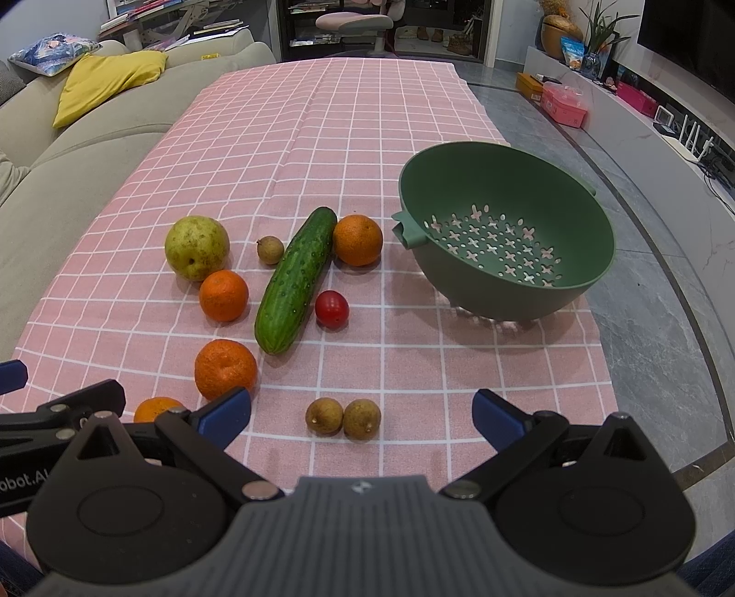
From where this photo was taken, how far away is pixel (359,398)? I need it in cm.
Estimated at 24.5 cm.
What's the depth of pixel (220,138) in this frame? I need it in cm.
50.4 cm.
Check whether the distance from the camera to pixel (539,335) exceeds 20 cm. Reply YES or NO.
YES
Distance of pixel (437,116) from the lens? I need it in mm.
The camera is 531 mm from pixel (437,116).
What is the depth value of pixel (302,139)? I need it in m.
About 0.471 m.
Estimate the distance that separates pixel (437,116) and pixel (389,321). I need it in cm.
They're about 44.3 cm apart.
